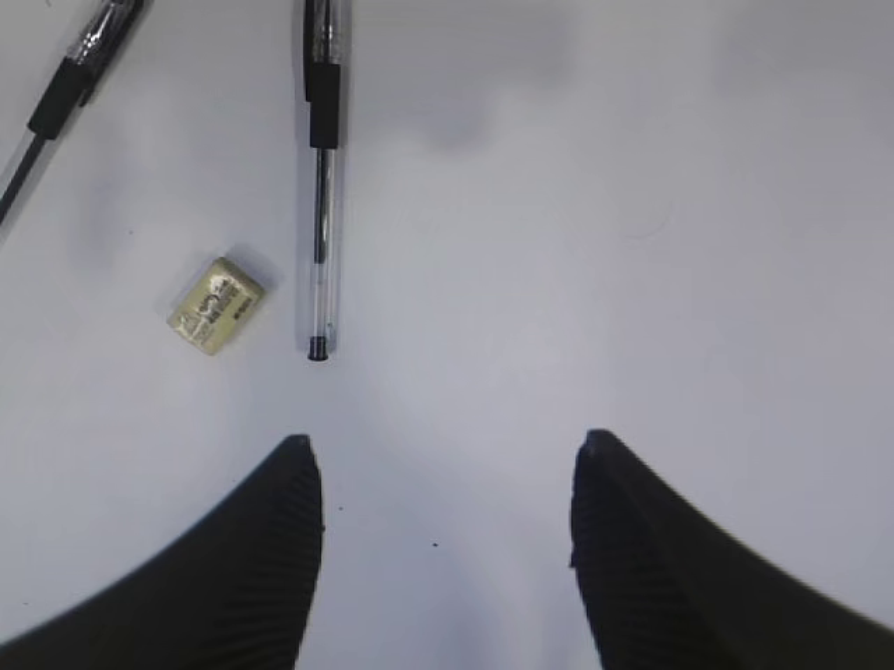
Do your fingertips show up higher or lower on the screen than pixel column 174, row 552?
higher

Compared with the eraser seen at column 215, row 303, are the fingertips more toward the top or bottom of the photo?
bottom

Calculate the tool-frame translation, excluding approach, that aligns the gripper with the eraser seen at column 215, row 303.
0.084 metres left, then 0.034 metres down

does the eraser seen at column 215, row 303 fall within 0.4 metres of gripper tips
yes

